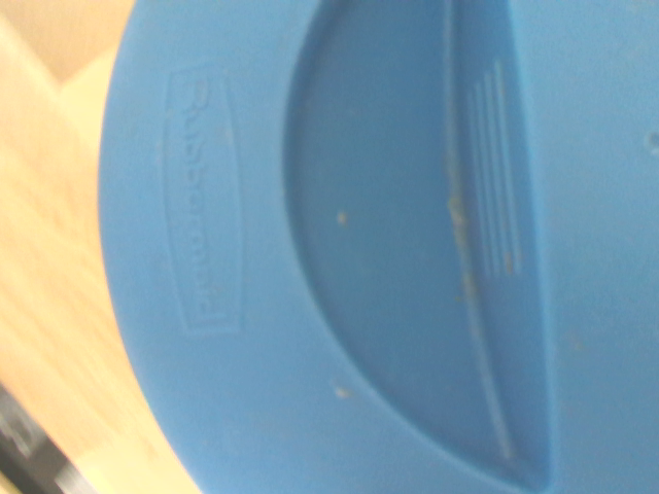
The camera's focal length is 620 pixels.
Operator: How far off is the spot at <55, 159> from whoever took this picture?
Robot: Looks like 376 millimeters.
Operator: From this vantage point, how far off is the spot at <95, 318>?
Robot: Looks like 396 millimeters.
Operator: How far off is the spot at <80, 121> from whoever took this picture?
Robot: It's about 373 millimeters away.
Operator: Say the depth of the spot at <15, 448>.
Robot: About 411 millimeters.
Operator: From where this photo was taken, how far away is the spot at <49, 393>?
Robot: 405 millimeters.
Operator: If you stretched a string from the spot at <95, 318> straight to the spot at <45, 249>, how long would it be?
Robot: Somewhere around 52 millimeters.
